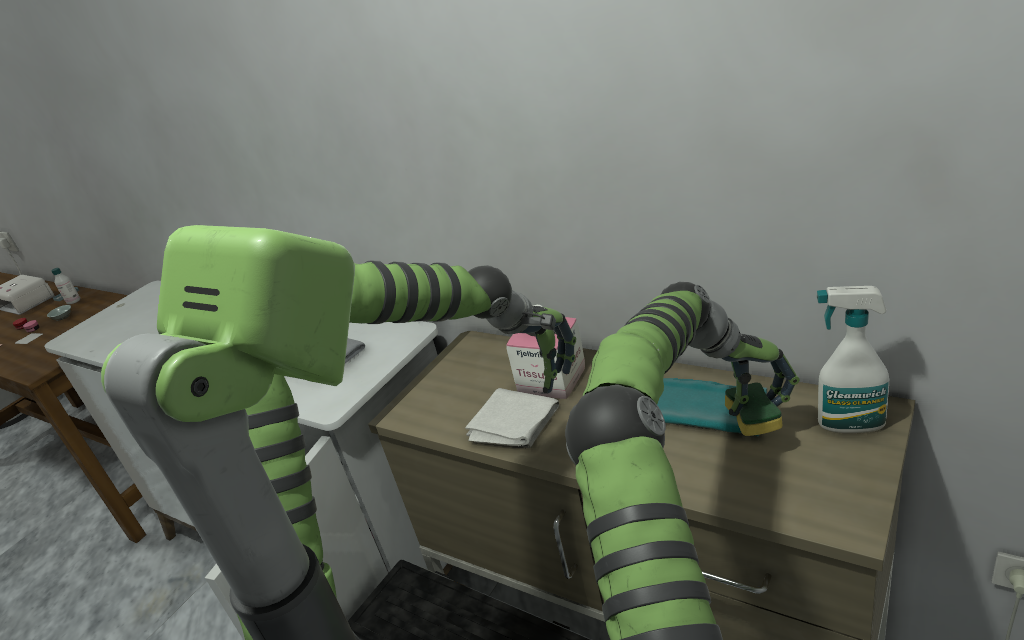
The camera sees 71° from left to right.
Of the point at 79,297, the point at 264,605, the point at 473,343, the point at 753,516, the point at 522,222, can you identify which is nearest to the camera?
the point at 264,605

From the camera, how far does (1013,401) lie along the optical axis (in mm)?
1177

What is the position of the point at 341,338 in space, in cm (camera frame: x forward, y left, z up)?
(39.4, 9.3, -1.0)

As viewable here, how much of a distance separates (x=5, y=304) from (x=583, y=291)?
2416 millimetres

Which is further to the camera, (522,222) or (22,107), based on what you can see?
(22,107)

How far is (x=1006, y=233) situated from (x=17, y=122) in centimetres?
272.2

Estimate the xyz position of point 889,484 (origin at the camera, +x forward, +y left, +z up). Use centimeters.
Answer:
(111.7, -58.3, -25.4)

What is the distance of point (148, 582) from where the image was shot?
235.7 centimetres

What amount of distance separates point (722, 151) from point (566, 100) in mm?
293

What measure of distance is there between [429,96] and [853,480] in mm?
1039

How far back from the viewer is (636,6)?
114.5 cm

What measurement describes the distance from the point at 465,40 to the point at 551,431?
2.456 feet

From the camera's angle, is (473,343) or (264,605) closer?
(264,605)

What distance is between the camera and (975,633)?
4.837ft

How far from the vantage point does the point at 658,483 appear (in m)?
0.688

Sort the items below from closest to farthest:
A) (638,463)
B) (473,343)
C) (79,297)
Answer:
(638,463) < (473,343) < (79,297)

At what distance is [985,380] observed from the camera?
3.879ft

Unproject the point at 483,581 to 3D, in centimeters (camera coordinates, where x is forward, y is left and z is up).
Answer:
(209.3, 8.2, -75.6)

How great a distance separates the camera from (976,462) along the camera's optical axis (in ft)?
4.163

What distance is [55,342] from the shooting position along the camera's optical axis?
212.7 cm

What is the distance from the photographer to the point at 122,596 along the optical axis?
7.634 ft

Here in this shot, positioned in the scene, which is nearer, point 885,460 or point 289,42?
point 885,460

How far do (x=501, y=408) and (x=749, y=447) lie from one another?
474 millimetres
